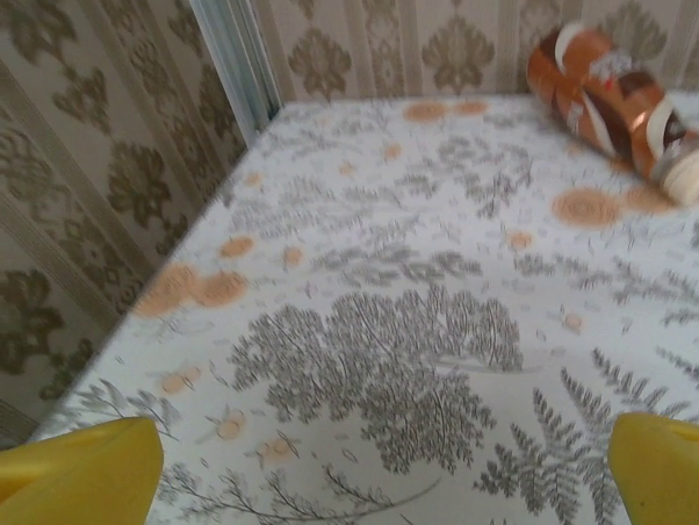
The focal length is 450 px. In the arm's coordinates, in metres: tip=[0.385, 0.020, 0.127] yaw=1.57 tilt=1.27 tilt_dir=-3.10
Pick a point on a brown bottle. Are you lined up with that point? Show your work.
Brown bottle: pixel (610, 102)
Where the gripper would land if it went straight down: below the image
Error right in the image ≈ 0.145 m
Error up in the image ≈ 0.244 m
Image right, in the arm's axes = (cos(yaw), sin(yaw)) = (cos(1.57), sin(1.57)) = (0.001, 1.000)
Image up, in the arm's axes = (-sin(yaw), cos(yaw)) = (-1.000, 0.001)
Move = error right × image right + error up × image up = 0.145 × (0.001, 1.000) + 0.244 × (-1.000, 0.001) = (-0.244, 0.145) m
Target = tip + move = (0.385, 0.020) + (-0.244, 0.145) = (0.141, 0.165) m
Length of the move = √((-0.244)² + 0.145²) = 0.284 m
Lined up (within 0.02 m)? 0.284 ≥ 0.02, so no
